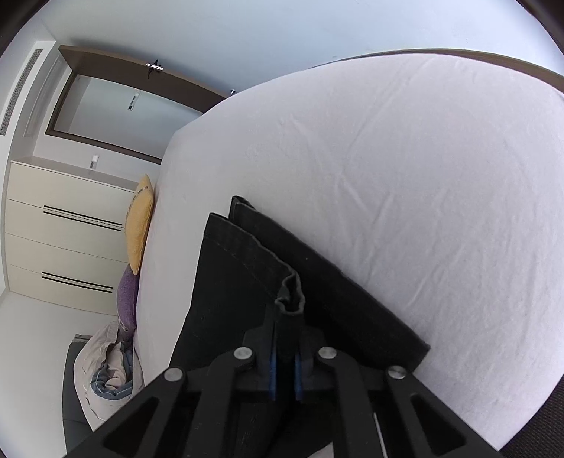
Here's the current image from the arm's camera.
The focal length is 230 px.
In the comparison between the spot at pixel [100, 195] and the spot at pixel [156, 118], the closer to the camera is the spot at pixel [100, 195].
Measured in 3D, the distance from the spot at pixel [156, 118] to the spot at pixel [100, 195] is 5.6 ft.
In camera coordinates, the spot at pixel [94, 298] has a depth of 6.9 ft.
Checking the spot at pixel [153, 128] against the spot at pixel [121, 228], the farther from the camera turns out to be the spot at pixel [153, 128].
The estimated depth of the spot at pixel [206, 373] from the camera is 0.2 ft.
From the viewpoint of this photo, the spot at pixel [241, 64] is 5.2 ft away.
